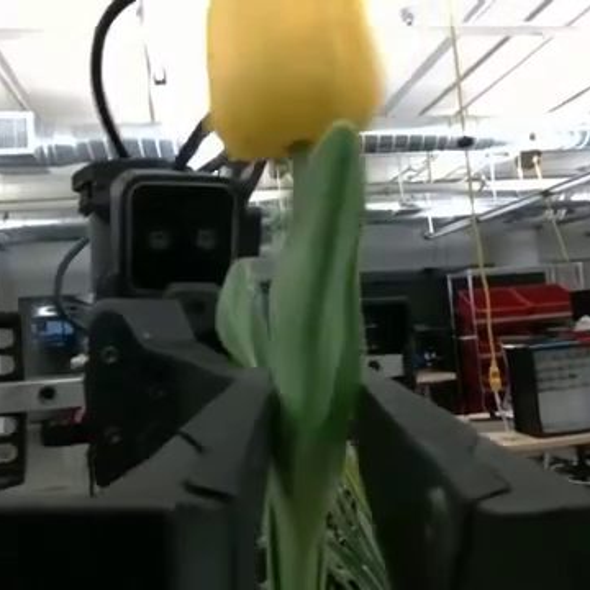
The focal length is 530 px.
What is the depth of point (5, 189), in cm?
455.7
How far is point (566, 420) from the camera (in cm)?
231.2
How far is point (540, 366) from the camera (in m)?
2.302
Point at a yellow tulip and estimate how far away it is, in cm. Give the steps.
Pixel: (292, 58)
Endpoints: (208, 80), (377, 80)
Span in the image = 377 - 208 = 169 px
Actual span ≈ 3.7 cm
Depth = focal length · actual span / span in the image = 530 · 3.7 / 169 = 11.6 cm
